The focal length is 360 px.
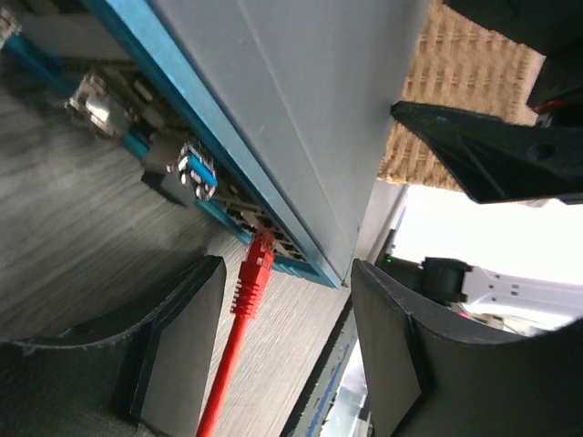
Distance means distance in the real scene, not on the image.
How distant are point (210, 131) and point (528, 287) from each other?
0.553 metres

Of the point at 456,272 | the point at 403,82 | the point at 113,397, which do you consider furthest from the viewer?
the point at 456,272

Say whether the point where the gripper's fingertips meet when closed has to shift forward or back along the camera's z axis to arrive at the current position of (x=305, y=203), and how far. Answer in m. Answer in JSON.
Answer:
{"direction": "back", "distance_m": 0.032}

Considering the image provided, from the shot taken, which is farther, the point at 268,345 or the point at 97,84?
the point at 268,345

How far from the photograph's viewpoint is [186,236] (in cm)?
13.4

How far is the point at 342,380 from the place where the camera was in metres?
0.534

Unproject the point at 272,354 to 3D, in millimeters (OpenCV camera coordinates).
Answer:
(-14, 93, 247)

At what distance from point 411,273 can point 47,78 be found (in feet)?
1.887

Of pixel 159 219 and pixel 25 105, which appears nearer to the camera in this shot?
pixel 25 105

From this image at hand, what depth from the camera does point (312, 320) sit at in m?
0.324

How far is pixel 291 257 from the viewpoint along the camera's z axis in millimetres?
162

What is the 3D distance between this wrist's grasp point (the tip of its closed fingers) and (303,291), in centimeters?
13.5

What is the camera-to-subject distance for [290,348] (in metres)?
0.279

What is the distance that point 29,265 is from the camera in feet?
0.272

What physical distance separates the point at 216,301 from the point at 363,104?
104 millimetres

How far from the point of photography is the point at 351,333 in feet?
1.682

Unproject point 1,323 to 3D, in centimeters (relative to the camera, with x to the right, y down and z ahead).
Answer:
(-6.6, 2.3, 8.0)

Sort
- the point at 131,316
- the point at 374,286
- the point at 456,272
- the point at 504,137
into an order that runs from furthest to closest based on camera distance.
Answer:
the point at 456,272, the point at 504,137, the point at 374,286, the point at 131,316

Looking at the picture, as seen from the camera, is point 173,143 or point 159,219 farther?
point 159,219

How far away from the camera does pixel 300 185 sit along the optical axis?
0.110 m

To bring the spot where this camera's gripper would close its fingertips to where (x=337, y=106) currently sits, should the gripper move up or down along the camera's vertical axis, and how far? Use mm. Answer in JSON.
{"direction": "up", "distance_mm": 58}

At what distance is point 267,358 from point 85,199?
0.180 m

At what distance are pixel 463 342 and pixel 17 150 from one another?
96mm

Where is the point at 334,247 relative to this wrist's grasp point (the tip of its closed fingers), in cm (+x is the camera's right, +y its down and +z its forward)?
(2.3, -0.6, 1.5)

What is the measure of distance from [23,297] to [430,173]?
401mm

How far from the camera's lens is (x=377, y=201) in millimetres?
495

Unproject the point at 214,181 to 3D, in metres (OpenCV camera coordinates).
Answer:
(-0.018, -0.009, 0.080)
